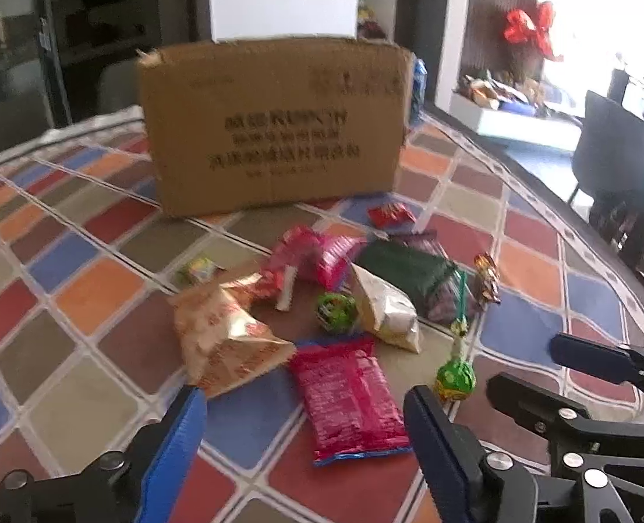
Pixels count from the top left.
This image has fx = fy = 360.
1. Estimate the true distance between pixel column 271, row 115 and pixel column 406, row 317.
~18.8 cm
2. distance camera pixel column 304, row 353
~20.7 cm
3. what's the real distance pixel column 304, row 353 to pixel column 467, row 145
~45.1 cm
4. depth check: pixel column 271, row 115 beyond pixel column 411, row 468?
yes
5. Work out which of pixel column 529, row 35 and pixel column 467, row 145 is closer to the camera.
pixel column 467, row 145
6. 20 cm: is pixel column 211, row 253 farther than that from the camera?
yes
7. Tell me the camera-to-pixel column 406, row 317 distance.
~21.0 cm
